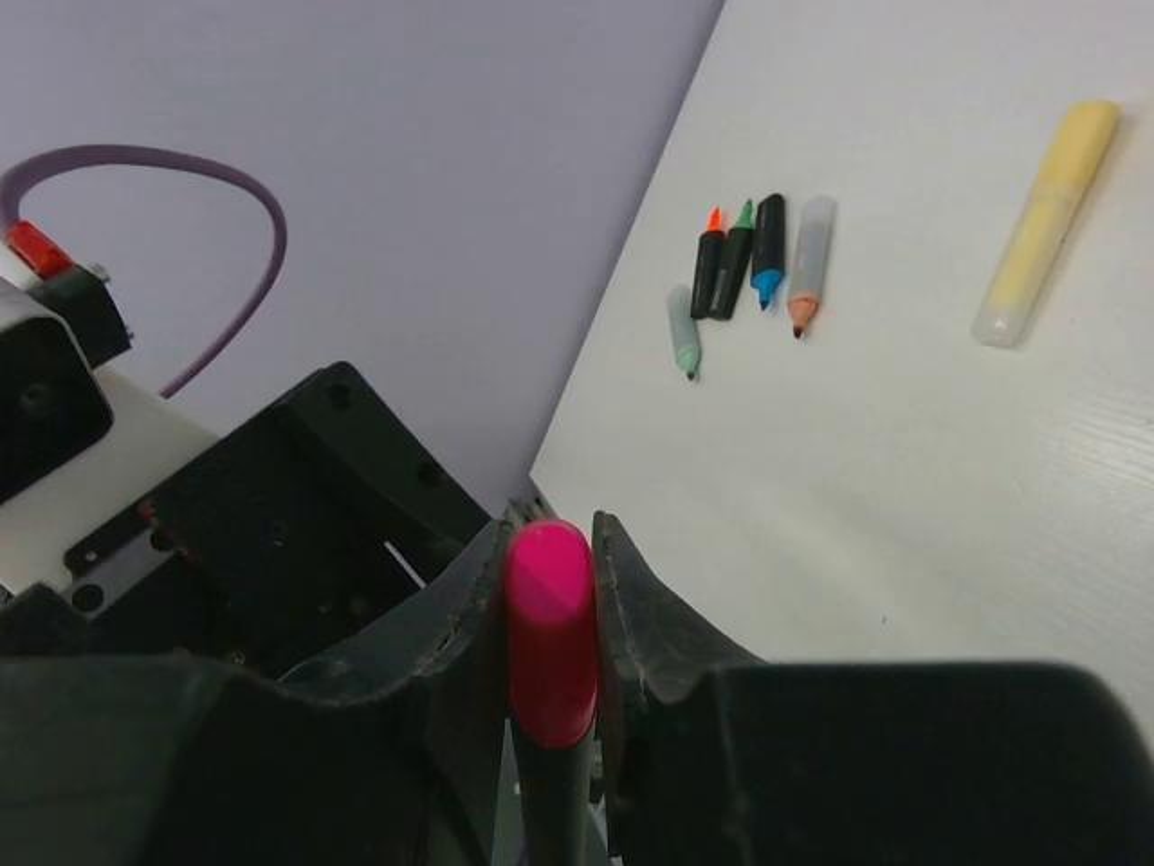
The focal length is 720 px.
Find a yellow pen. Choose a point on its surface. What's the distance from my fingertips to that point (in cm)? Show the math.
Where the fingertips would meet: at (555, 530), depth: about 14.9 cm
Yellow pen: at (1048, 217), depth: about 33.0 cm
Ahead = object depth - fingertip depth = 33.0 - 14.9 = 18.1 cm
Right of the fingertips: about 22.4 cm
Down from the fingertips: about -12.3 cm
Total distance = sqrt(ahead^2 + right^2 + down^2) = sqrt(18.1^2 + 22.4^2 + (-12.3)^2) = 31.3 cm
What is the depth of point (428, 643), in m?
0.082
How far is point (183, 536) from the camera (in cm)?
17.5
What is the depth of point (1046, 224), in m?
0.330
